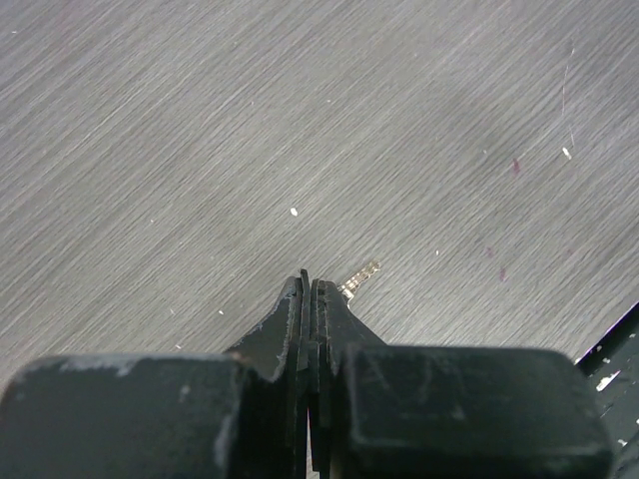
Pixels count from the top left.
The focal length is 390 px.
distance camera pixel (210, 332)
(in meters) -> Around 0.249 m.
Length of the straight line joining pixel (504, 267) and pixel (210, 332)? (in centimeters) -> About 19.1 cm apart.
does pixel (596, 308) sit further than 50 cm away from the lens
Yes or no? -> No
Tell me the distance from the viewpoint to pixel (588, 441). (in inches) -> Approximately 1.2 in.
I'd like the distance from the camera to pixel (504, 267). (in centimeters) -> I'd say 24.7 cm.
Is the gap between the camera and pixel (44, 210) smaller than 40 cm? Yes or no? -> Yes
